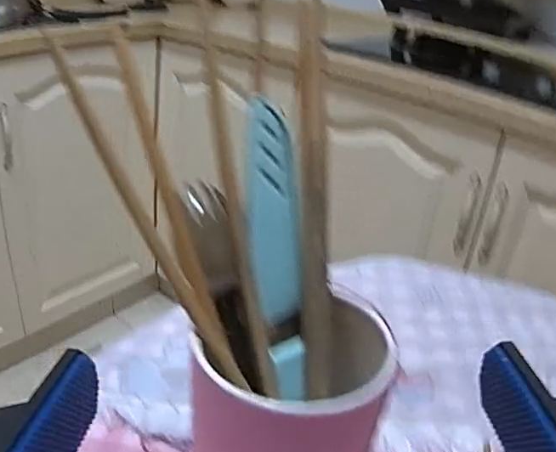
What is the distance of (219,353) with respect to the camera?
20.1cm

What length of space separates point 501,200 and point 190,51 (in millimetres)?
733

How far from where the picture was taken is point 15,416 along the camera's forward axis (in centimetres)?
8.3

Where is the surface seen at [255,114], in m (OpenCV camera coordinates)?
(-0.010, -0.048, 0.222)

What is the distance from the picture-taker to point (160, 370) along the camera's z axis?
317 mm

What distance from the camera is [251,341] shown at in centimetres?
21.4

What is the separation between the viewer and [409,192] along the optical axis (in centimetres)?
89.9

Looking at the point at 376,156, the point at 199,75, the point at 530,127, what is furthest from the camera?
the point at 199,75

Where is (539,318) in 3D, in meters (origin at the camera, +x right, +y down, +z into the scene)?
(0.219, 0.079, 0.397)

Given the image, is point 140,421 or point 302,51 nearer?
point 302,51

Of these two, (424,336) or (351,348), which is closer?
(351,348)

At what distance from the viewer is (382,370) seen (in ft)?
0.617

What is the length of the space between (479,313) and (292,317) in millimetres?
237

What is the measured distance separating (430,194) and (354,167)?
157mm

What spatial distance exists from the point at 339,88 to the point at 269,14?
27.21 inches

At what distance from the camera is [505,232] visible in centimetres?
80.7

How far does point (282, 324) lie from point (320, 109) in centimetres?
9.6

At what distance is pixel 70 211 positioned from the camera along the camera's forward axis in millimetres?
1162

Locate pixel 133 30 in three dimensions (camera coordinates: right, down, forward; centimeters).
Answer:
(-32.7, -43.9, 109.2)

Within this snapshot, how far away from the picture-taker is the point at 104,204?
48.82 inches

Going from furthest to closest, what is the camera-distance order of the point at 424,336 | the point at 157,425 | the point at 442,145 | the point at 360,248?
1. the point at 360,248
2. the point at 442,145
3. the point at 424,336
4. the point at 157,425

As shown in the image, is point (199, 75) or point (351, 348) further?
point (199, 75)

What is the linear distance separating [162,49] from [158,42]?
20 mm
